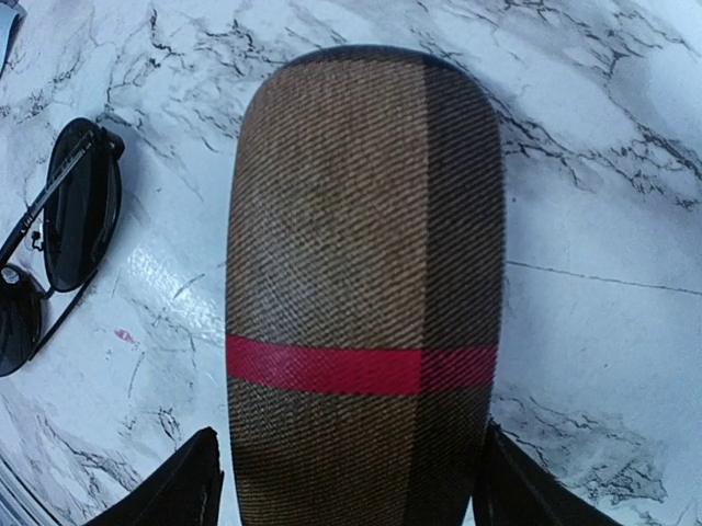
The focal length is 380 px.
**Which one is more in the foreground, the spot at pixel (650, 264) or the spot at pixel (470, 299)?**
The spot at pixel (470, 299)

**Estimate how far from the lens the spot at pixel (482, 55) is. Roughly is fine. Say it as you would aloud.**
Ten centimetres

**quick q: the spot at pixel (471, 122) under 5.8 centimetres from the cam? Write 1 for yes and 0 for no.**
0

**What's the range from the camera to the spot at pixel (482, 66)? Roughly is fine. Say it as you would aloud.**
Ten centimetres

